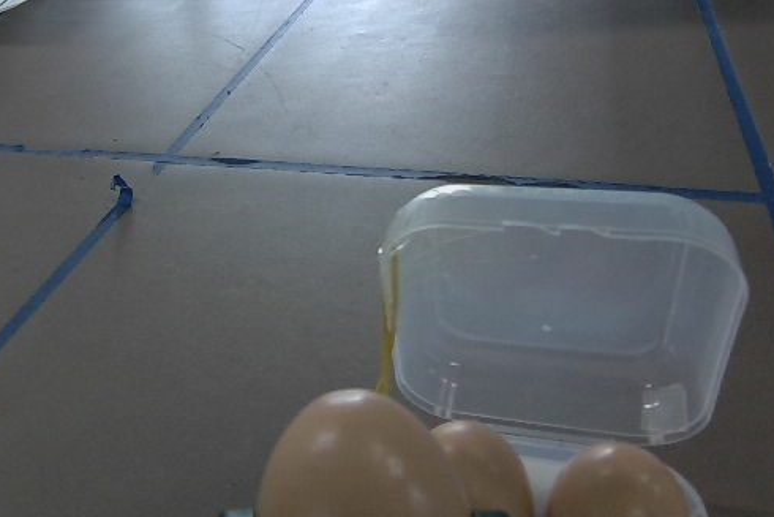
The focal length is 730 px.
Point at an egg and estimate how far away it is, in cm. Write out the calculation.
Location: (356, 465)
Endpoints: (269, 459), (447, 459)
Span in the image = 447 − 269 = 178 px
Real span ≈ 3.8 cm
Distance from the camera = focal length × real span / span in the image = 730 × 3.8 / 178 = 15.6 cm
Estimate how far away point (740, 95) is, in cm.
53.5
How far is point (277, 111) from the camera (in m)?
0.603
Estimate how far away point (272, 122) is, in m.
0.587
